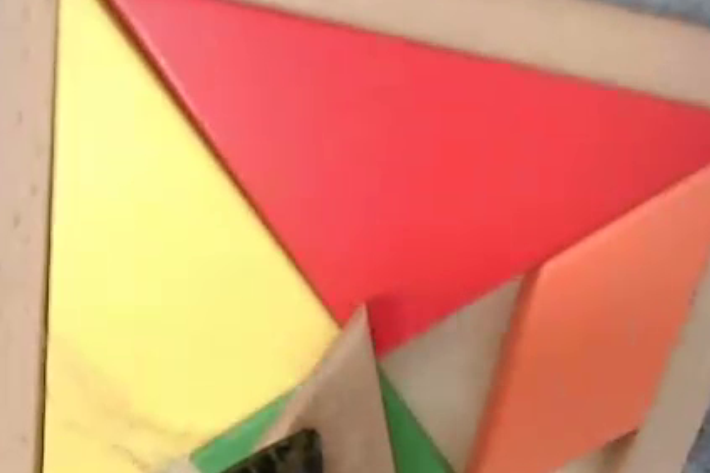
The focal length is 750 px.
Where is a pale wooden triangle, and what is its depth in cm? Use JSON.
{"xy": [358, 435], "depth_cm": 12.2}
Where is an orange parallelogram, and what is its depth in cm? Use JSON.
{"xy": [593, 334], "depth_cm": 12.3}
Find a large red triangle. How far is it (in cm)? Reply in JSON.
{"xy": [433, 150], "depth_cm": 11.2}
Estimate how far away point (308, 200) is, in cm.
11.5
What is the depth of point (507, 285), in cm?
12.7
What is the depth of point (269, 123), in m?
0.111
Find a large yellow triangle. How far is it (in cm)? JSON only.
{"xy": [150, 301], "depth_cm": 12.1}
